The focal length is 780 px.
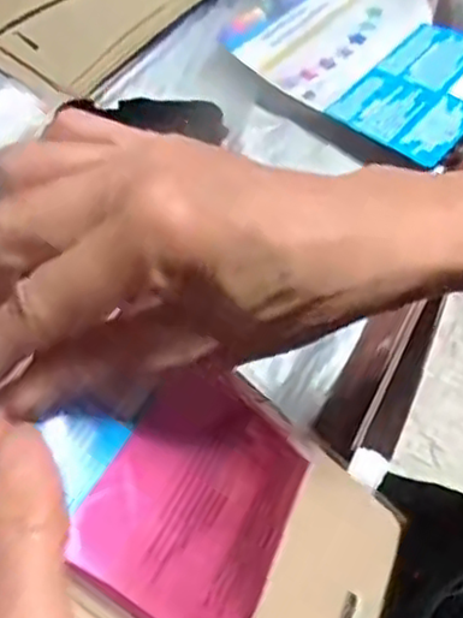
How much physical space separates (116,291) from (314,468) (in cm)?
13.4

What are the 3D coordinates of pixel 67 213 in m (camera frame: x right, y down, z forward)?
(-0.048, -0.029, 0.234)

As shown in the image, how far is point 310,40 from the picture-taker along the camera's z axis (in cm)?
52.4

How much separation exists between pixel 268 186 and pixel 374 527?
0.519ft

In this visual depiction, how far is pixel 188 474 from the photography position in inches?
11.00

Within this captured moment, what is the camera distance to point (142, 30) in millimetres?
553

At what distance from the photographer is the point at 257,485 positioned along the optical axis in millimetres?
298

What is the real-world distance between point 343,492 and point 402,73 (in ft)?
0.997

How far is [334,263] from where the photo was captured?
0.236 metres

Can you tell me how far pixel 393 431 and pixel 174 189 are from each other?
799mm

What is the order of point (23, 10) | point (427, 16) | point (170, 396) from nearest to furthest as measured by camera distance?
point (170, 396) < point (23, 10) < point (427, 16)

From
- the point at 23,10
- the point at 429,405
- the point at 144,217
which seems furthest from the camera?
the point at 429,405

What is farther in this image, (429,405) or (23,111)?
(429,405)

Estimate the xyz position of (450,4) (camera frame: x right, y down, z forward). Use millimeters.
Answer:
(385, -537, 1333)

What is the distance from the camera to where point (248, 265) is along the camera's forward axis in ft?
0.731

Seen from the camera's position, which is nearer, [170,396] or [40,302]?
[40,302]

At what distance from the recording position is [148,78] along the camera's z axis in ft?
1.752

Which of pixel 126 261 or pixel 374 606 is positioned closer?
pixel 126 261

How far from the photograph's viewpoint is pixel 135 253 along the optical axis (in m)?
0.215

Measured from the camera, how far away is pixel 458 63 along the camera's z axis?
0.508 m

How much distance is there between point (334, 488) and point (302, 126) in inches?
10.71

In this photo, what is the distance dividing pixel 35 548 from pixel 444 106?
0.375 meters

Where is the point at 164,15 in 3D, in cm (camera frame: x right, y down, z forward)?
(-4.8, -21.2, 55.6)
